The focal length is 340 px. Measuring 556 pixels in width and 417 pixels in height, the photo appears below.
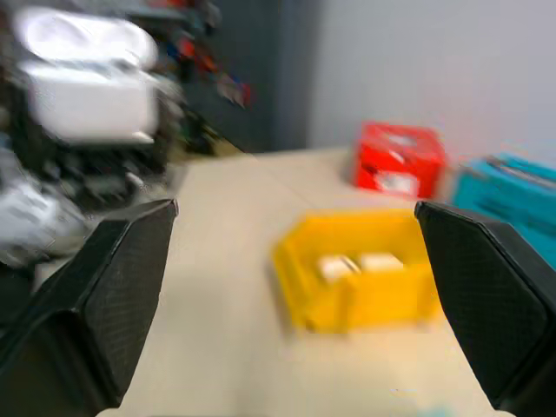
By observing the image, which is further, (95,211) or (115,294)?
(95,211)

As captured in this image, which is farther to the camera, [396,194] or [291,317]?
[396,194]

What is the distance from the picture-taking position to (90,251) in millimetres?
64

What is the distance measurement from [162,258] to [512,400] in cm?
8.1

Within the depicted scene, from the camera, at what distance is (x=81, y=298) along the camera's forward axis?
55 mm

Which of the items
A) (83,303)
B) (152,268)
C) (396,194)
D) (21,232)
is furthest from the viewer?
(396,194)

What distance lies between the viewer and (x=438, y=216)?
0.09 metres

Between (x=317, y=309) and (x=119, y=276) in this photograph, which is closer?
(x=119, y=276)

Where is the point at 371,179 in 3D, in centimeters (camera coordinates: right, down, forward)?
(19.7, -5.4, 69.7)

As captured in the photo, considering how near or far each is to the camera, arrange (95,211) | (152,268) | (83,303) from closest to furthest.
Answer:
(83,303) → (152,268) → (95,211)

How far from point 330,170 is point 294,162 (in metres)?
0.09

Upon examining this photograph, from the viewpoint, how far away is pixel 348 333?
1.131 feet

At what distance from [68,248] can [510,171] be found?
64.5 cm

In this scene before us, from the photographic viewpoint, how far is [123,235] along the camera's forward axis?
0.221 ft

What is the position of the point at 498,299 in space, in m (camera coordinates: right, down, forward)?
(0.043, 0.018, 0.065)

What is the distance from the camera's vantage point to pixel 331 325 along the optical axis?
1.151 feet

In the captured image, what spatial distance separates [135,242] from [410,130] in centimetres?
84.5

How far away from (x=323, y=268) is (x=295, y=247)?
0.04 meters

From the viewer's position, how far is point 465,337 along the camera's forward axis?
0.08 meters

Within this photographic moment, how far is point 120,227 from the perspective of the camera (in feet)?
0.23

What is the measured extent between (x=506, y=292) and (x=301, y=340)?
0.967 feet

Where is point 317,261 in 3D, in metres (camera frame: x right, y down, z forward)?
(0.054, 0.069, 0.428)

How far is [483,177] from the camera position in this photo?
0.55 metres
